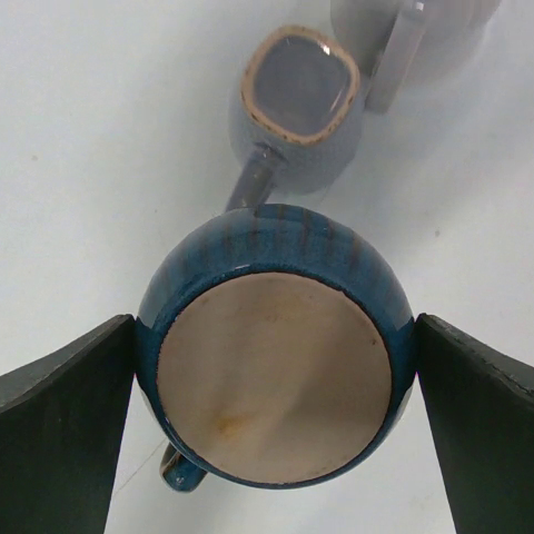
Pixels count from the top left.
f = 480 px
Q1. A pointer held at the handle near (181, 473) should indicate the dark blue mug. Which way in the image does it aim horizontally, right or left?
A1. Right

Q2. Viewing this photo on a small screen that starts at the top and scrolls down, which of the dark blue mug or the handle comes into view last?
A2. The handle

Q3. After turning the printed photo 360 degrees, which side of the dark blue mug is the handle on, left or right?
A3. Left

